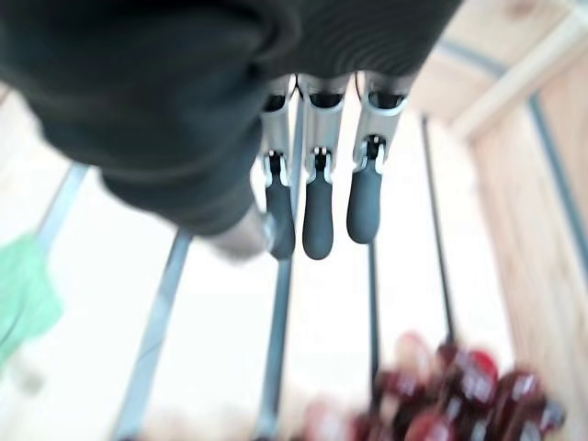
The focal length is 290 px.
**Which is farther from the spot the photo was taken from, the spot at pixel (302, 57) or the spot at pixel (286, 100)? Use a full sentence.**
For the spot at pixel (302, 57) versus the spot at pixel (286, 100), the deeper object is the spot at pixel (286, 100).

**Which is farther from the spot the photo was taken from, the spot at pixel (262, 129) or the spot at pixel (51, 58)? Use a full sentence.**
For the spot at pixel (262, 129) versus the spot at pixel (51, 58), the deeper object is the spot at pixel (262, 129).

**Which is farther from the spot the photo was taken from, the spot at pixel (274, 137) or the spot at pixel (109, 135)? Use a full sentence.**
For the spot at pixel (274, 137) versus the spot at pixel (109, 135), the deeper object is the spot at pixel (274, 137).

**Where along the depth axis is the spot at pixel (270, 54), counting from the camera (centimetres)? Use a full sentence.**
The image puts the spot at pixel (270, 54) at a depth of 6.1cm.

**Calculate the distance from the spot at pixel (302, 57) to the spot at pixel (286, 100). Give it in centimetres. Use a full sentence.**
The actual distance between the spot at pixel (302, 57) and the spot at pixel (286, 100) is close to 5.4cm.

